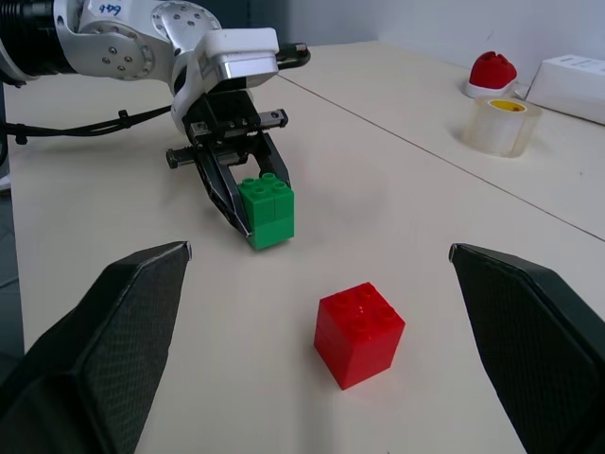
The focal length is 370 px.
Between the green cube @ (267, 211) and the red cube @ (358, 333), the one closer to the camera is the red cube.
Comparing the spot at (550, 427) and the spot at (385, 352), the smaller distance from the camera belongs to the spot at (550, 427).
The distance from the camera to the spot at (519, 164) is 40 centimetres.
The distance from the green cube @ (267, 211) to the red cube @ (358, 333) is 11 centimetres.
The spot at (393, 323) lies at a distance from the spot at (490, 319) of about 10 centimetres.
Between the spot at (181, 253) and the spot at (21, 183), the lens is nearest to the spot at (181, 253).
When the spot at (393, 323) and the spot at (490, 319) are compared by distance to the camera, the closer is the spot at (490, 319).
